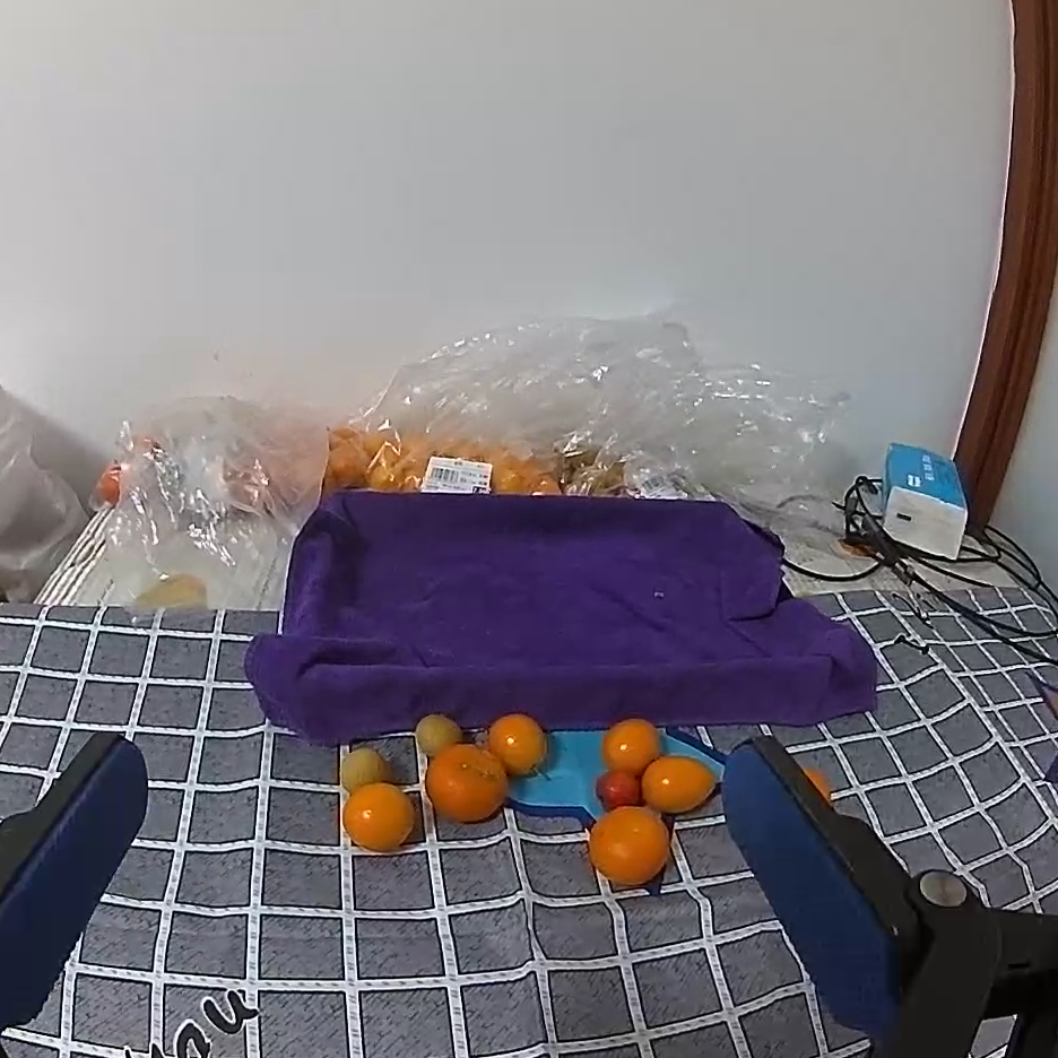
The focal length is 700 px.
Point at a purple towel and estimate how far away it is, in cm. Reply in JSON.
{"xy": [570, 612], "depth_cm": 47.2}
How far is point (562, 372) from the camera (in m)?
0.620
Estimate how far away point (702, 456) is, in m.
0.601
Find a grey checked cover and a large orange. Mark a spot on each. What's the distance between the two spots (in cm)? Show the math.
Grey checked cover: at (450, 1030), depth ≈ 23.2 cm
Large orange: at (469, 785), depth ≈ 32.2 cm
Offset across the image ≈ 8.2 cm
Depth offset = 32.2 - 23.2 = 9.0 cm
Straight-line distance = √(offset across the image² + depth offset²) = √(8.2² + 9.0²) = 12.2 cm
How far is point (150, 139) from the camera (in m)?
0.534
